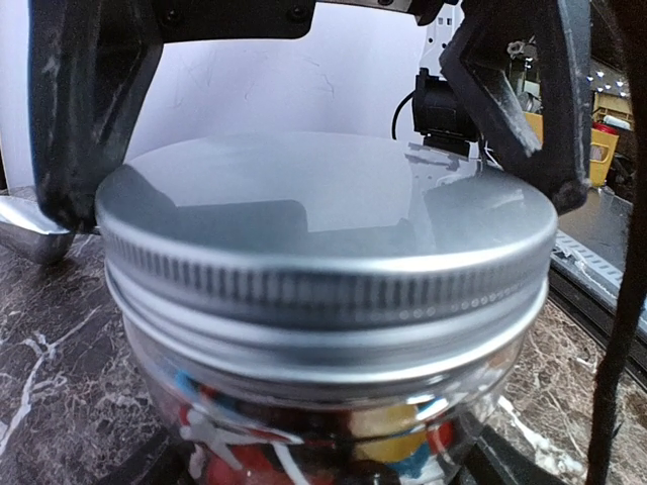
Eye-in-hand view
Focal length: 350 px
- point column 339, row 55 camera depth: 539 mm.
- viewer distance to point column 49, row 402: 120 mm.
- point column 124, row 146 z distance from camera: 68 mm.
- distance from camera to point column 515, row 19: 74 mm.
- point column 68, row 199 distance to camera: 45 mm.
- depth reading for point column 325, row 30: 516 mm.
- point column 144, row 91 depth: 79 mm.
